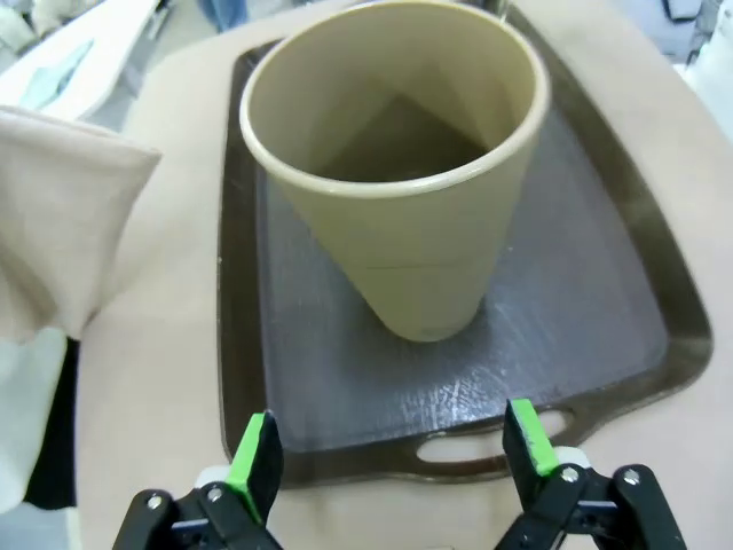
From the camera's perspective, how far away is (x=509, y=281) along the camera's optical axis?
0.787ft

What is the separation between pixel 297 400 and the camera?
0.761 feet

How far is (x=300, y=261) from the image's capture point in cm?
27.1

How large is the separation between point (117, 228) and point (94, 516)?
0.683 ft

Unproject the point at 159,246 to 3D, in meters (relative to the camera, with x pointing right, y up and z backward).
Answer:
(-0.166, 0.027, -0.305)

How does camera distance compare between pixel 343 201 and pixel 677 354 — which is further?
pixel 677 354

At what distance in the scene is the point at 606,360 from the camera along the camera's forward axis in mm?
209

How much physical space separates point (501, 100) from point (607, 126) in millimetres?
174

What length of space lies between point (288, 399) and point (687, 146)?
36.6 cm

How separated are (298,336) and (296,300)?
0.078ft

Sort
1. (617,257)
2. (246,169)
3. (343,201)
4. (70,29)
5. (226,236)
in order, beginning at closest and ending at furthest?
(343,201)
(617,257)
(226,236)
(246,169)
(70,29)

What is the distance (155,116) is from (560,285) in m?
0.424

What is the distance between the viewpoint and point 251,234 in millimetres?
285

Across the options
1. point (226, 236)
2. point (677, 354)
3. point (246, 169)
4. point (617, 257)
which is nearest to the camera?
point (677, 354)

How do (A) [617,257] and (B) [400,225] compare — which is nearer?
(B) [400,225]

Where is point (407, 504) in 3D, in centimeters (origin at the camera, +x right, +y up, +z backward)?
(2.1, -11.9, -19.9)

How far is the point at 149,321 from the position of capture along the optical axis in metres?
0.277

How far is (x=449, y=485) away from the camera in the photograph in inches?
7.89

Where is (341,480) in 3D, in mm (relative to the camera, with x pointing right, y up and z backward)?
(-13, -105, -201)

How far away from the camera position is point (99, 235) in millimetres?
250

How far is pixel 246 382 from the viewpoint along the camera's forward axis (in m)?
0.230

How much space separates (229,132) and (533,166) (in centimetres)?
23.8
